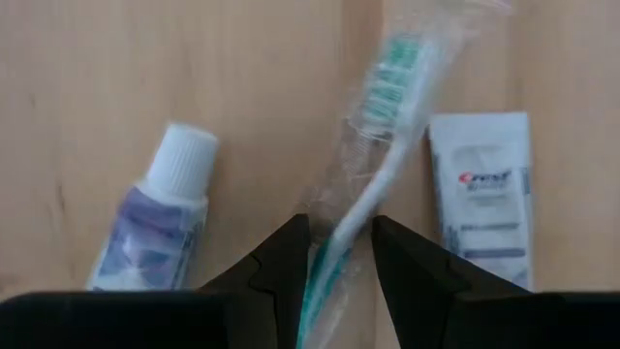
Operator: Suppose the frame were flipped horizontally; would the white Crest tube at (483, 198) then be rightward of the white-capped tube at (159, 218)?
Robot: no
Operator: To centre the white Crest tube at (483, 198) in the frame, would a left or right pan of the camera help?
Robot: right
Operator: Is there more horizontal room between the white-capped tube at (159, 218) and the left edge of the photo than between it and the right edge?
Robot: no
